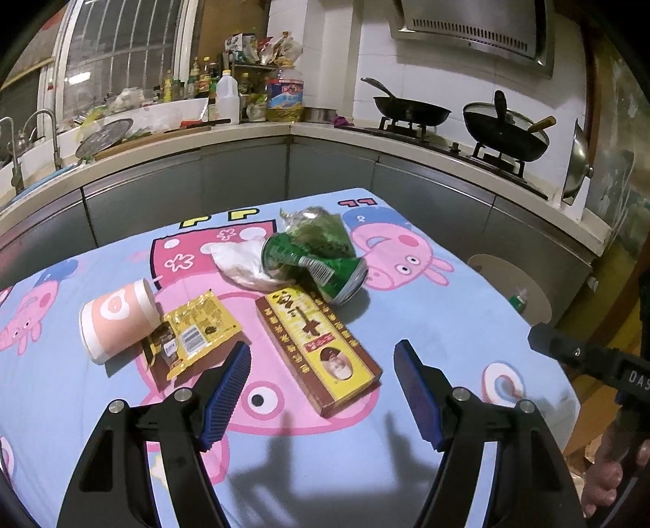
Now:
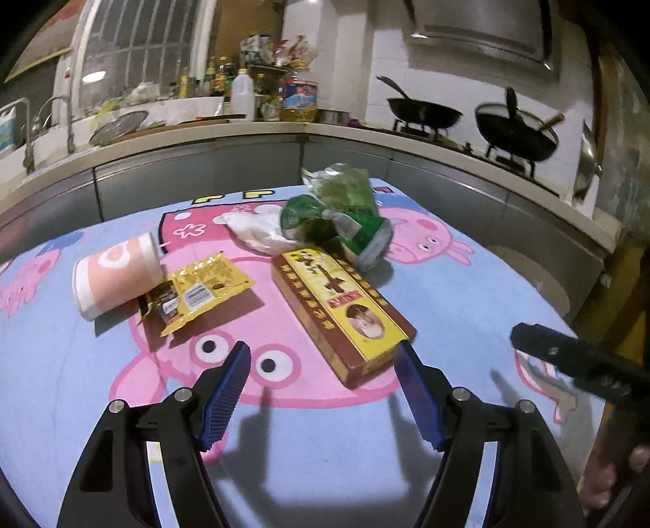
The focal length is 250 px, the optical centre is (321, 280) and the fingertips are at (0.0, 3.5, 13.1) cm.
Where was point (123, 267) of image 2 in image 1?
[124, 318]
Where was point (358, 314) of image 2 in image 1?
[331, 357]
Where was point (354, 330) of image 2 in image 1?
[327, 373]
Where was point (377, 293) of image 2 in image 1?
[349, 333]
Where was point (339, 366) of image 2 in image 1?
[314, 403]
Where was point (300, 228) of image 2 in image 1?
[279, 270]
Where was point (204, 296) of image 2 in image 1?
[199, 341]
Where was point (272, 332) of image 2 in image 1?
[259, 370]
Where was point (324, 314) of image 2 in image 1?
[301, 359]
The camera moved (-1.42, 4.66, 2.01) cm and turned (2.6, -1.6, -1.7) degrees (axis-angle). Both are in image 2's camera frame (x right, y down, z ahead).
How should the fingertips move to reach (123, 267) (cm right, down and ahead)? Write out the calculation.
Same point in image 1: (124, 318)
Lens distortion: too large to triangulate
Depth by eye ≈ 15.4 cm
Right of the camera ≈ -15.9 cm
Down from the camera ≈ -1.0 cm
From the fingertips = (right, down, depth) - fingertips = (-15.9, -1.0, 15.4) - (0.0, 3.5, 13.1) = (-15.9, -4.5, 2.3) cm
Between the fingers? no
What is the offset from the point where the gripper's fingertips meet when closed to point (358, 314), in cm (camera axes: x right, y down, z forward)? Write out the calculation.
Same point in image 1: (331, 357)
Lens distortion: small
Without the rotation = (331, 357) rotated by (-2.6, 1.6, 1.7) degrees = (336, 370)
Parallax in y = 370 - 314 = 56 px
Pixels from centre = 370 - 280 = 90 px
Depth = (focal length * move down - pixels from centre * move ahead) / parallax = (250 * 4.66 - 90 * 2.01) / 56 = (1165 - 180.9) / 56 = 984.1 / 56 = 17.6 cm
Right of the camera = (x - centre x) * depth / focal length = (358 - 321) * 17.6 / 250 = 2.6 cm
Down from the camera = (y - centre y) * depth / focal length = (314 - 280) * 17.6 / 250 = 2.4 cm
From the fingertips = (right, down, depth) - fingertips = (2.6, 2.4, 17.6) - (0.0, 3.5, 13.1) = (2.6, -1.1, 4.5) cm
Between the fingers? no
